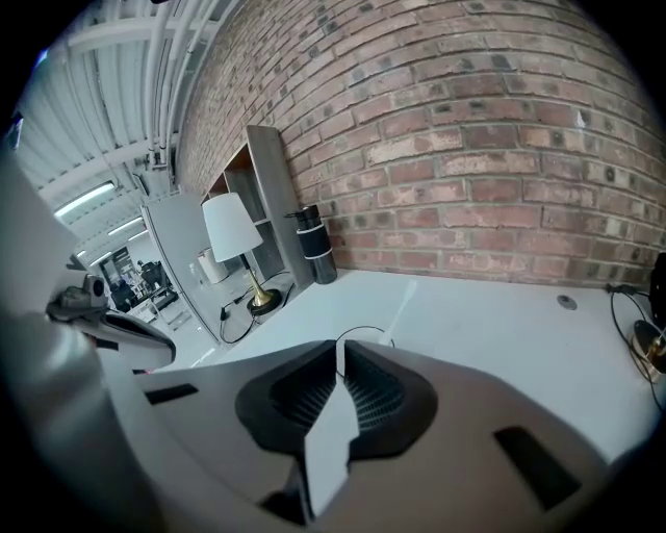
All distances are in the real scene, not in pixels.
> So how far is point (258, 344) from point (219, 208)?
They're about 36.5 centimetres apart.
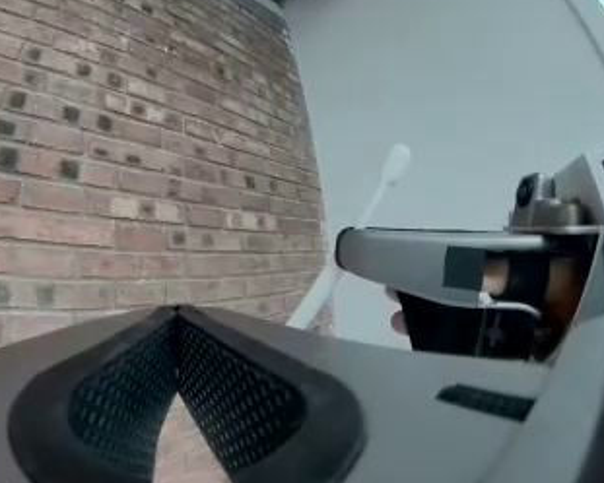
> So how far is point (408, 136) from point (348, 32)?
They're about 52.8 centimetres apart.
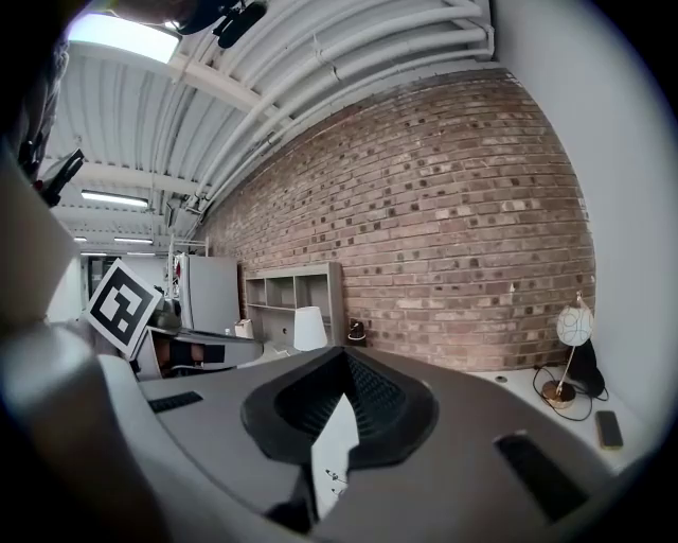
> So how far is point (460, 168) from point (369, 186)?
They're about 47.3 centimetres apart.
